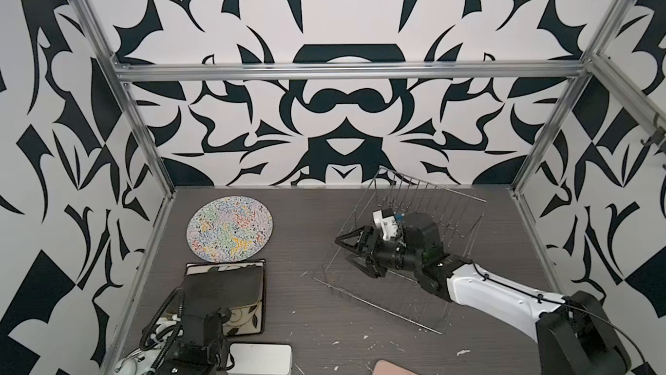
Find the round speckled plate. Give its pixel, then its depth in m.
(224, 229), 1.128 m
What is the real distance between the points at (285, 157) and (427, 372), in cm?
74.8
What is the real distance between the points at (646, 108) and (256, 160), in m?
0.999
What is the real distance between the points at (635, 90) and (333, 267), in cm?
79.6
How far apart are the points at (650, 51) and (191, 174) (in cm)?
124.6
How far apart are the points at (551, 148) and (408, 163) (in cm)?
42.8
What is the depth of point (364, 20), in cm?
88.1
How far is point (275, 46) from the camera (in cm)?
93.1
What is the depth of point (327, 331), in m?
0.924
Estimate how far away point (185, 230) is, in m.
1.117
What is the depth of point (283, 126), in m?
1.121
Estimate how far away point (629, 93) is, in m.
0.803
